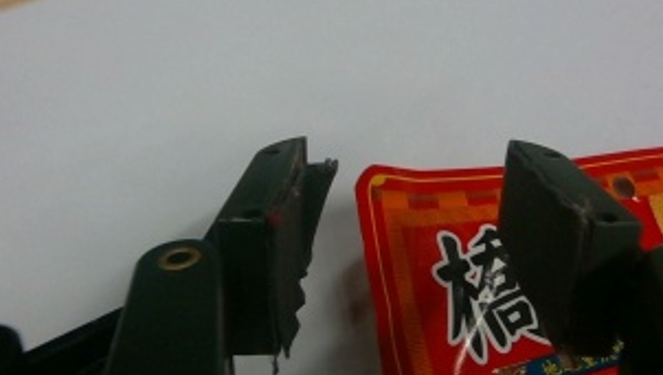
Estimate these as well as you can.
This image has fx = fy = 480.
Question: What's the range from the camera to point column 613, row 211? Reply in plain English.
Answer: The depth of point column 613, row 211 is 71 mm.

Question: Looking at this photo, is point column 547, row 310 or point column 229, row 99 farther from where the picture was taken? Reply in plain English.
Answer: Between point column 547, row 310 and point column 229, row 99, the one lying at greater depth is point column 229, row 99.

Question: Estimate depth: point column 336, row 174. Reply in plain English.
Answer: Point column 336, row 174 is at a depth of 152 mm.

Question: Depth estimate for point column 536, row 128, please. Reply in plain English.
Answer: Along the camera's viewing axis, point column 536, row 128 is 169 mm out.

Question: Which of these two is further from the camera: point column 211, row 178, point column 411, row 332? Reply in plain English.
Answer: Of point column 211, row 178 and point column 411, row 332, the one farther from the camera is point column 211, row 178.

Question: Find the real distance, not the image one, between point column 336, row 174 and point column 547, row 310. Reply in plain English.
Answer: distance from point column 336, row 174 to point column 547, row 310 is roughly 83 mm

